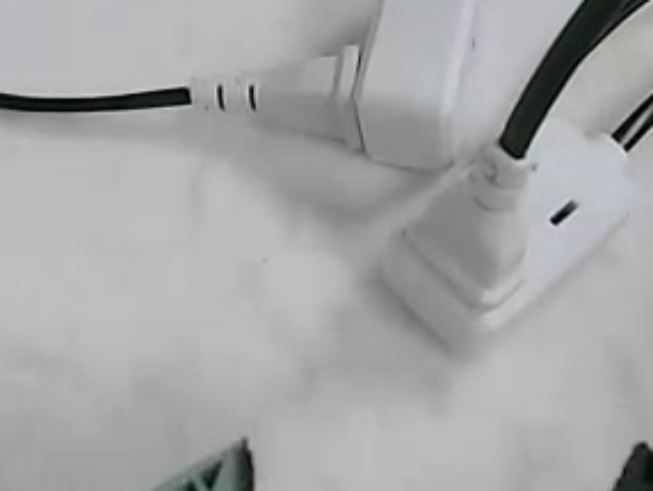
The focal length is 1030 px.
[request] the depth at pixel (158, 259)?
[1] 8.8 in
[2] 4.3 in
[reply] [1]
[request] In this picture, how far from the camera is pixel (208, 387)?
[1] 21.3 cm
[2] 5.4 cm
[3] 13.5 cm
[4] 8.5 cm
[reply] [1]
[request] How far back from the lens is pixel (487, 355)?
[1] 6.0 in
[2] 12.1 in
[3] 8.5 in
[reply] [3]
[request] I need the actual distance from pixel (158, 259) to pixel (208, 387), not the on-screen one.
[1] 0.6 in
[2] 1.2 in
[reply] [2]
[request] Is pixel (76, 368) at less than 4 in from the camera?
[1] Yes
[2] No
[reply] [2]
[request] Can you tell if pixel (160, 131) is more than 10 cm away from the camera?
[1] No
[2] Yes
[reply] [2]
